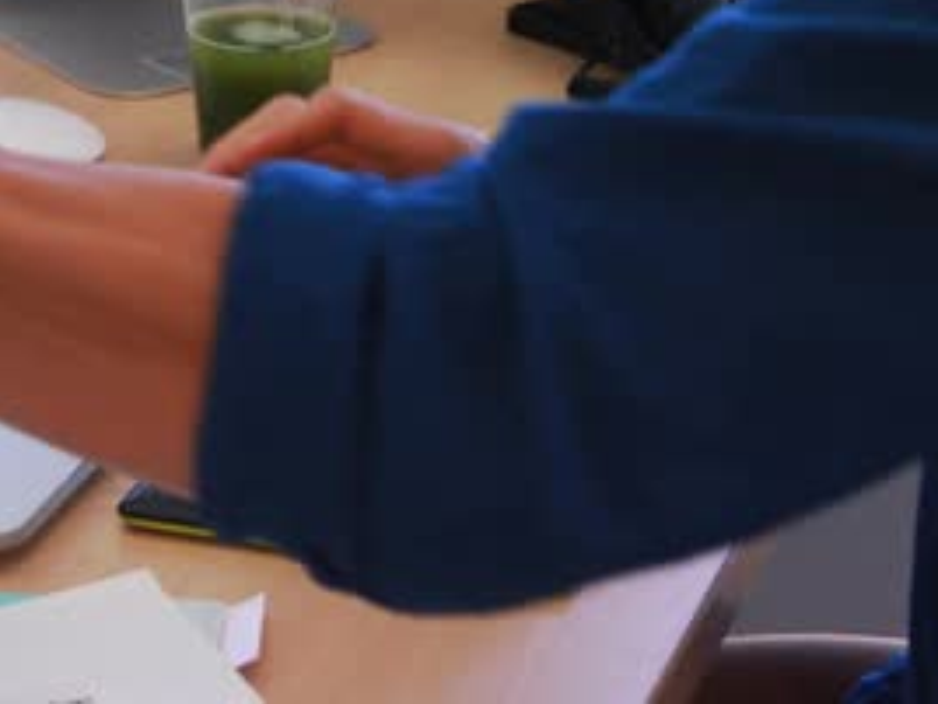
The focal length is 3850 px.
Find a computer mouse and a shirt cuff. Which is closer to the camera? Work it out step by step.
Computer mouse: pixel (22, 127), depth ≈ 177.1 cm
Shirt cuff: pixel (292, 362), depth ≈ 115.2 cm
Depths: 115.2 < 177.1
Closer to the camera: shirt cuff
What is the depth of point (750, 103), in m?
1.145
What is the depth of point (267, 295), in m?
1.160
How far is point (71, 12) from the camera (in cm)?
191.9
